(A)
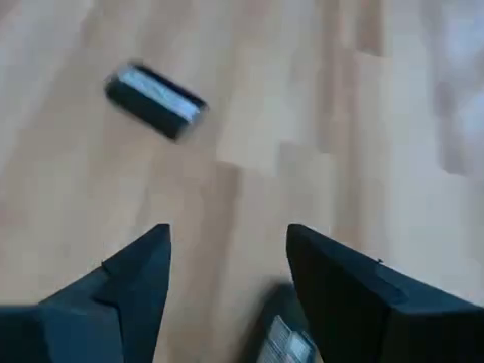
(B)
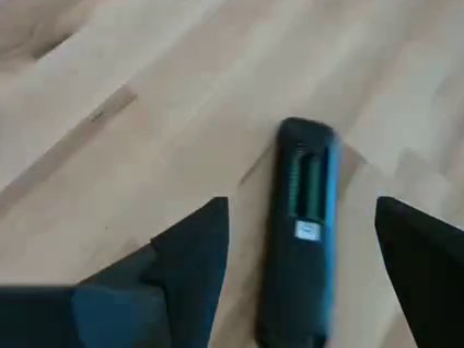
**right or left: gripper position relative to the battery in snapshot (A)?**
right

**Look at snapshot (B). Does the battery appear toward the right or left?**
right

